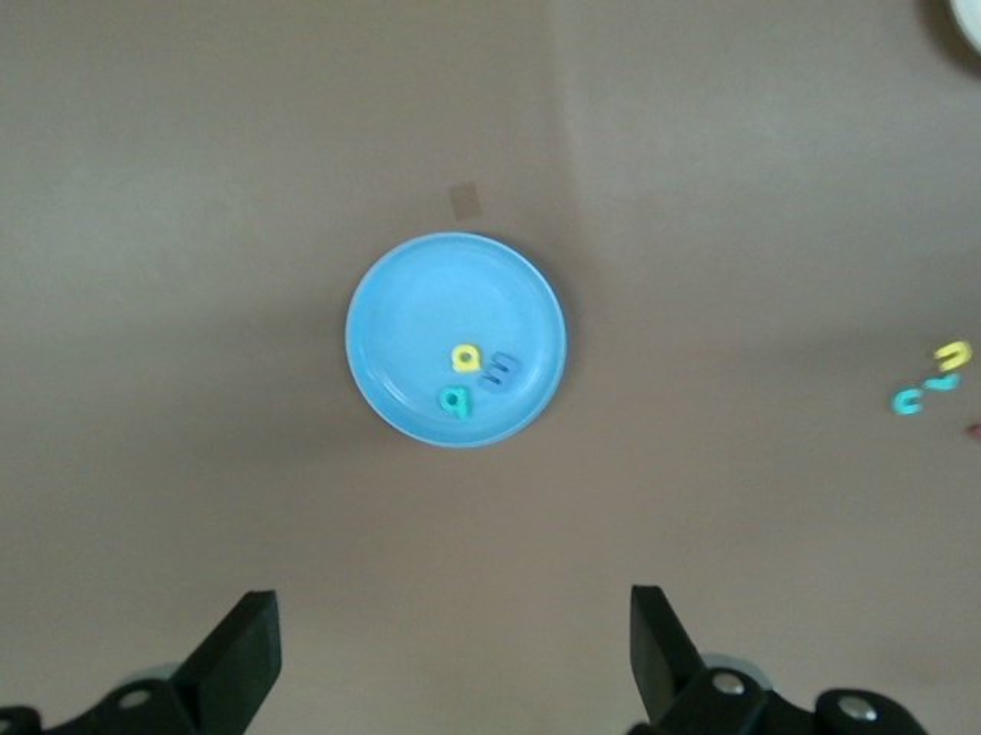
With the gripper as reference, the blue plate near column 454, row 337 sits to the left.
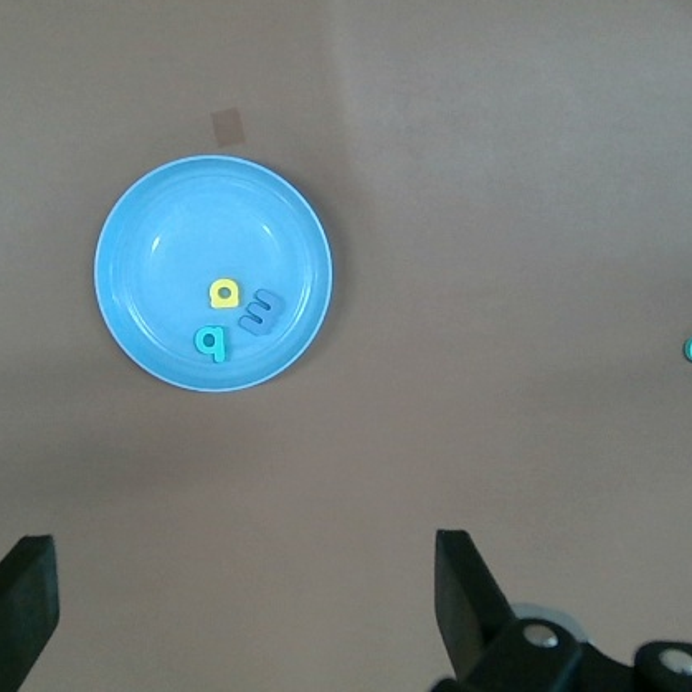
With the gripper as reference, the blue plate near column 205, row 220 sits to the left.
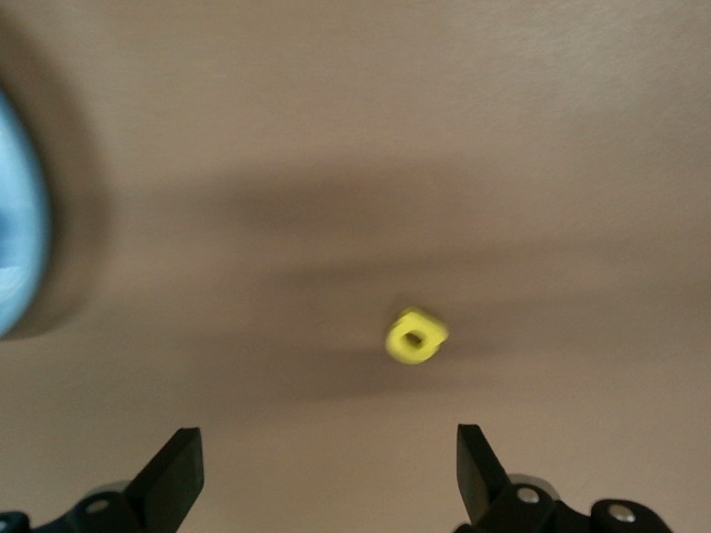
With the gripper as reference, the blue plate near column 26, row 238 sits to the left.
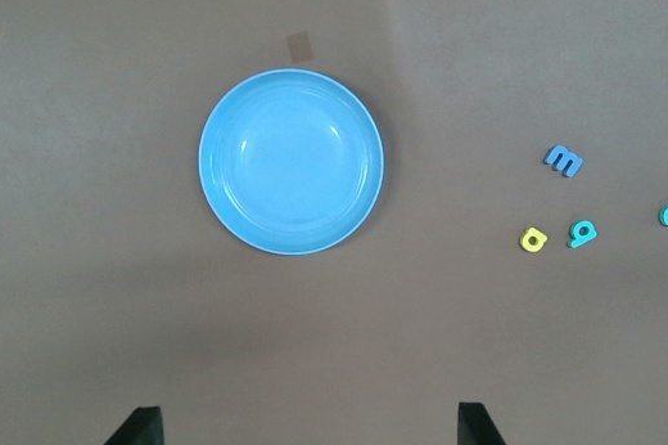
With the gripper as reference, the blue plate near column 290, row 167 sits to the left.
